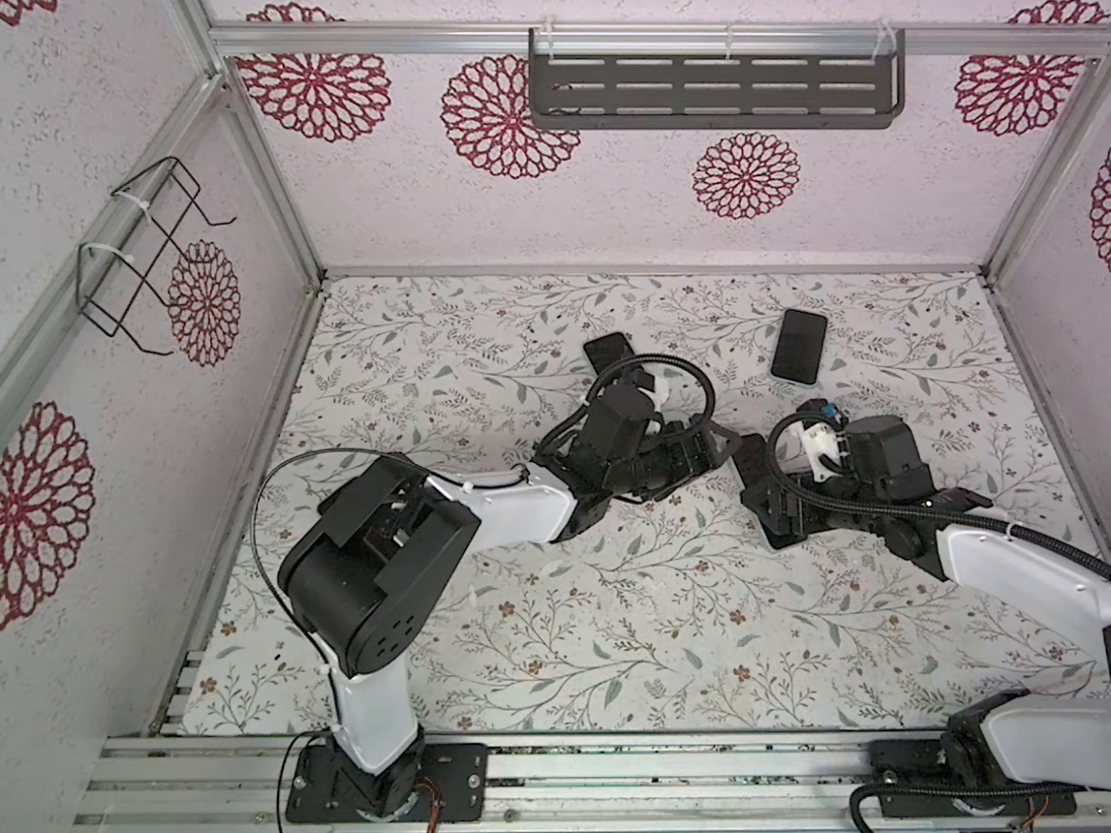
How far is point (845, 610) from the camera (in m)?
0.879
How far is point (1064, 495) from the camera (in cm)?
97.7
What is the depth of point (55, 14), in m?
0.705
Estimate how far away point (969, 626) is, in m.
0.865
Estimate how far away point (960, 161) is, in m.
1.126
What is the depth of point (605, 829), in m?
0.736
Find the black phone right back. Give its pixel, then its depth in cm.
(798, 354), 114.2 cm
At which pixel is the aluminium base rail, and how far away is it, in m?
(136, 781), 0.773 m
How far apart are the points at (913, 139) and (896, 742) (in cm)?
81.5
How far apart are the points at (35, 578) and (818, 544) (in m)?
0.851
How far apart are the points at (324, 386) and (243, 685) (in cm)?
41.5
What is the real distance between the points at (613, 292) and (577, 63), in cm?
38.6
